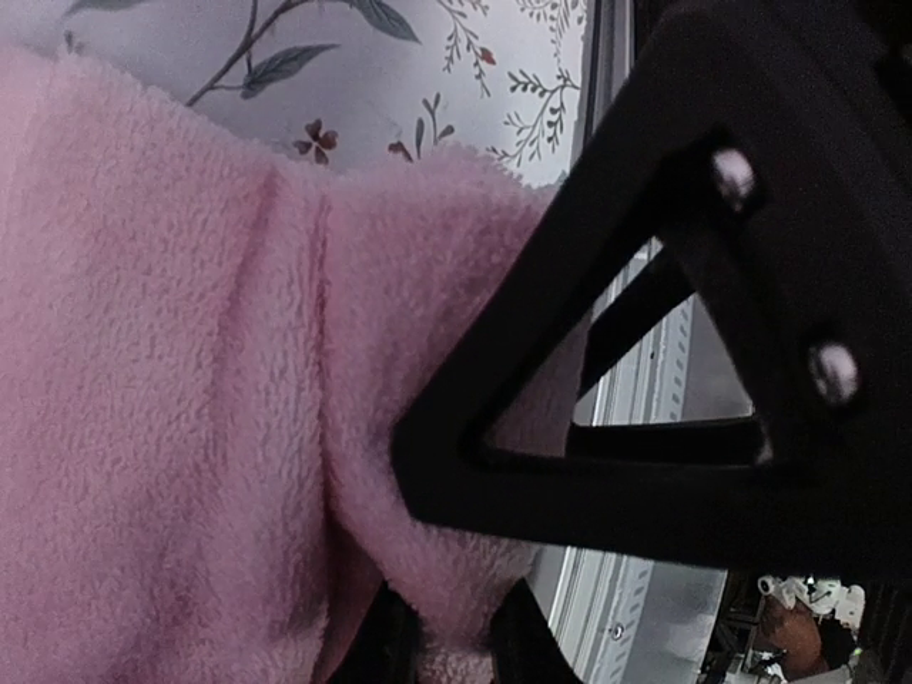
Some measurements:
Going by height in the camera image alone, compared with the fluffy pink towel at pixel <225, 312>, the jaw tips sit lower.
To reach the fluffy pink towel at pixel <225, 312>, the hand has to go left.
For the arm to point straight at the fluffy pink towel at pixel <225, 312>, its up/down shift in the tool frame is 5.6 centimetres up.
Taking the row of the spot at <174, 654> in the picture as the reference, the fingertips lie above it.
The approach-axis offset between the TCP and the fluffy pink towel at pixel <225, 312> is 1.1 centimetres.
